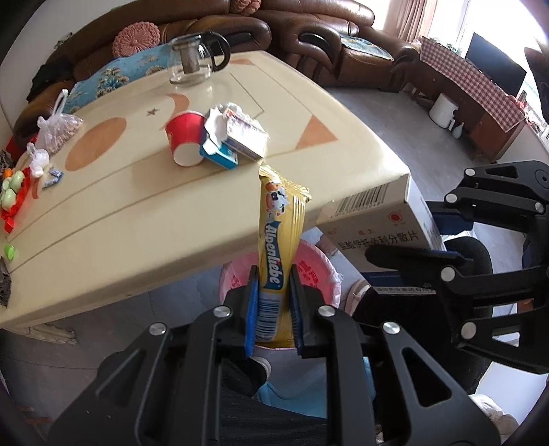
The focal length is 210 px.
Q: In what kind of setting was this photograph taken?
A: The photograph was taken indoors, in what appears to be a living room with brown sofas around a pale table.
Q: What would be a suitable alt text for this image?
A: A gripper holds a gold wrapper over a pink-lined bin next to a table in a living room.
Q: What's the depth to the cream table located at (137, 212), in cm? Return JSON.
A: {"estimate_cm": 28}
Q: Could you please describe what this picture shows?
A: A gripper with dark jaws holds a gold wrapper above a pink-lined bin beside a pale table, on which a red cup, small boxes and a glass jug are placed, with brown sofas in the background.
